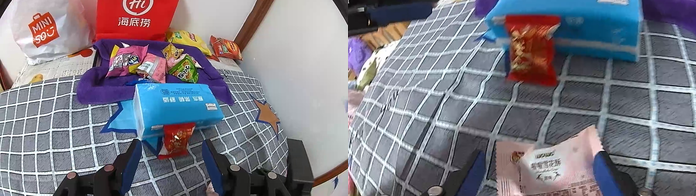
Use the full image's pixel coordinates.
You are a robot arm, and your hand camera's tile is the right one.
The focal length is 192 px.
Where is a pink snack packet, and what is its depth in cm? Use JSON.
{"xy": [547, 174], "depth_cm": 12.8}
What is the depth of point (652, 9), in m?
0.18
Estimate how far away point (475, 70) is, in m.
0.22
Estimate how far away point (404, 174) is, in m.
0.16
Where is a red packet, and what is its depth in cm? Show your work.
Position in the image: (531, 49)
Edge pixels: (509, 49), (554, 51)
Apparent size = √((554 − 509)² + (51 − 49)²) = 45 px
Actual size ≈ 4.2 cm
Depth = focal length × actual size / apparent size = 192 × 4.2 / 45 = 17.9 cm
